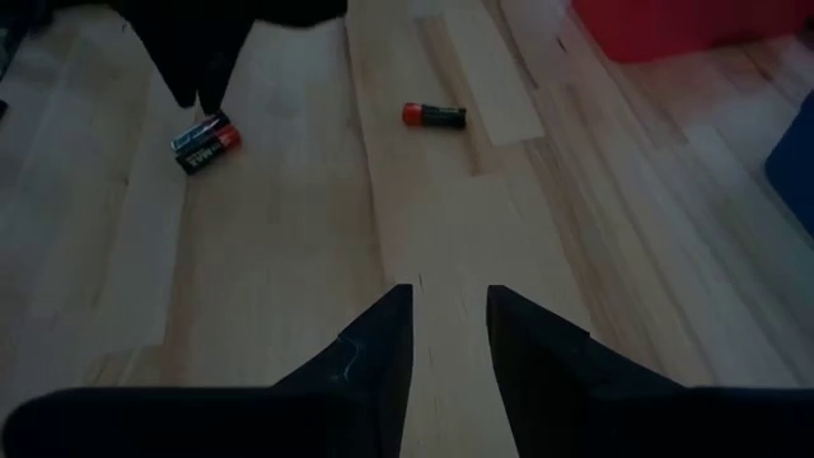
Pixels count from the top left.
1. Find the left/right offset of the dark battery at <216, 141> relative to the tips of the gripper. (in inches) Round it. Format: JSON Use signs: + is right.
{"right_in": -6}
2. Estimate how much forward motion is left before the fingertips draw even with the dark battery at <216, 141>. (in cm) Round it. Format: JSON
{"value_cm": 22}
